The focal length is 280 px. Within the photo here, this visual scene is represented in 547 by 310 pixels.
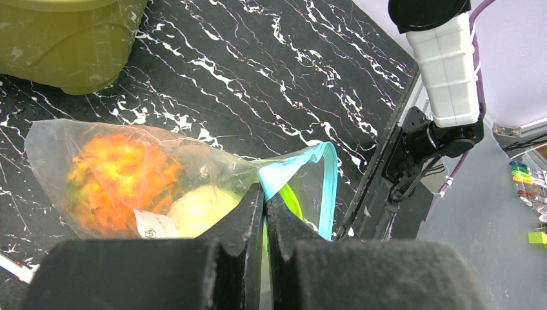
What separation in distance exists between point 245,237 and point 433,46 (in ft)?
1.056

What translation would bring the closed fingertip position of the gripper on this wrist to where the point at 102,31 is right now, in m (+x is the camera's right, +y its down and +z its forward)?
(-0.147, -0.132, 0.099)

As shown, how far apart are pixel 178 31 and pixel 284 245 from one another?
428 millimetres

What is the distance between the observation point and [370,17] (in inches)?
24.99

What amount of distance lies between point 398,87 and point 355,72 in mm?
117

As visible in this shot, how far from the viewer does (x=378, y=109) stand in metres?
0.542

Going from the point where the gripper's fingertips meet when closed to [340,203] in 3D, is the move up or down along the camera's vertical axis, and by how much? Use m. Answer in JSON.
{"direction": "down", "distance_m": 0.052}

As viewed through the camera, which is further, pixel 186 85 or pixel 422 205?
pixel 422 205

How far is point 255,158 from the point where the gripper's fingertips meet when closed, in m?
0.253

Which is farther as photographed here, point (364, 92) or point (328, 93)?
point (364, 92)

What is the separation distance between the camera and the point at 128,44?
319 millimetres

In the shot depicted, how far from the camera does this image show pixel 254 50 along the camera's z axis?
1.527ft

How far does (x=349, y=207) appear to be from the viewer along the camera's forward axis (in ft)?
1.445

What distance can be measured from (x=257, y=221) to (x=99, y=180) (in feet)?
0.689

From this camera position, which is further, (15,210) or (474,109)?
(474,109)

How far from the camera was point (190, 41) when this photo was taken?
16.57 inches

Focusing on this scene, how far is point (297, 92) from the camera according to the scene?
0.473 meters

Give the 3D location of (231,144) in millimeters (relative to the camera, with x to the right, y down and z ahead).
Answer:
(-52, -19, 394)

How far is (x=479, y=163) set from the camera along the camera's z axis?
621mm

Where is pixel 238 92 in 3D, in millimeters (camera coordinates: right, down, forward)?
(-46, -100, 426)

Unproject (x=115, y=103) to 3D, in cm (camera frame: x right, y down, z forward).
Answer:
(-19.3, -6.8, 34.8)

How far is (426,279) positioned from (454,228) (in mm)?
604

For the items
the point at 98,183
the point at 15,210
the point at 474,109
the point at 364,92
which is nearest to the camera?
the point at 98,183

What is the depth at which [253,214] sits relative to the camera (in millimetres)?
104

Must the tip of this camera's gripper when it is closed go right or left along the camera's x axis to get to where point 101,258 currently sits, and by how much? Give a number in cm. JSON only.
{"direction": "left", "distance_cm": 1.8}

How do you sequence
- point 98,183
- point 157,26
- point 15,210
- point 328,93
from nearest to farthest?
point 98,183, point 15,210, point 157,26, point 328,93

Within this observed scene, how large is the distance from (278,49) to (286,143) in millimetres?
176
